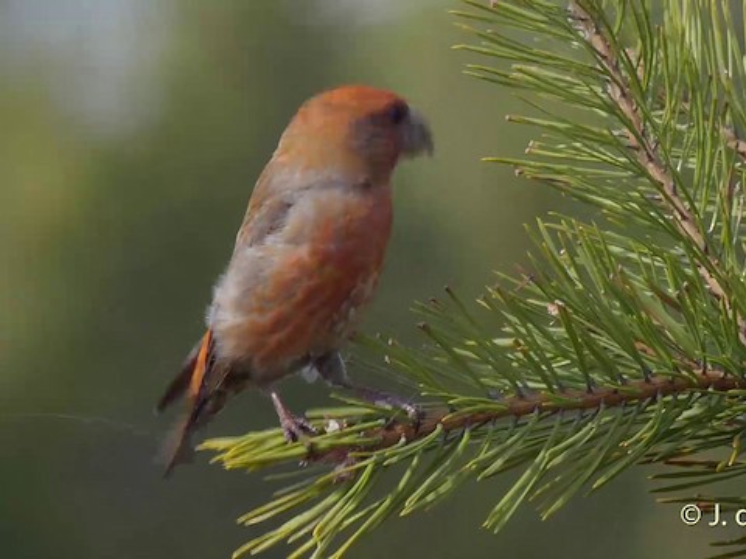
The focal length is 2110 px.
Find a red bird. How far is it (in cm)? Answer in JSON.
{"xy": [300, 253], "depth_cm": 70.5}
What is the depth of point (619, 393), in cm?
55.1
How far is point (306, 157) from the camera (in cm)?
74.8
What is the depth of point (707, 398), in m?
0.556
